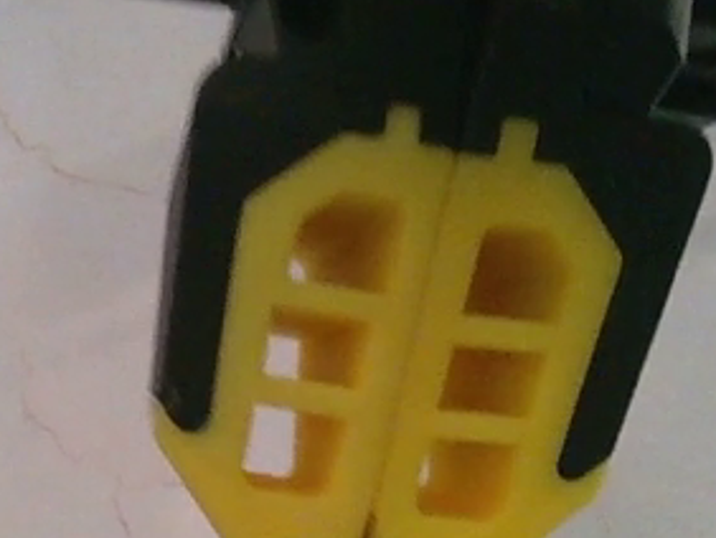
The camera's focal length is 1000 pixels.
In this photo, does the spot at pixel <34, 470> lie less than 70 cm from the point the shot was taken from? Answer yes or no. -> Yes
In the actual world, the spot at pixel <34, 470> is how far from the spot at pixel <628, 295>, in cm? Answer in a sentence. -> The distance from the spot at pixel <34, 470> to the spot at pixel <628, 295> is 25.0 cm.
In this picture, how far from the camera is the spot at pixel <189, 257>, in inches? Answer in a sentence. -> Looking through the camera, the spot at pixel <189, 257> is about 3.9 in away.
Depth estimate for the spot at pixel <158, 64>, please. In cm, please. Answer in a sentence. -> In camera coordinates, the spot at pixel <158, 64> has a depth of 44.2 cm.
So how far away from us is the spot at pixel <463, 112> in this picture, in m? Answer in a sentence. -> The camera is separated from the spot at pixel <463, 112> by 0.103 m.
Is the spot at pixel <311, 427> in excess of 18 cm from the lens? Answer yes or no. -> No
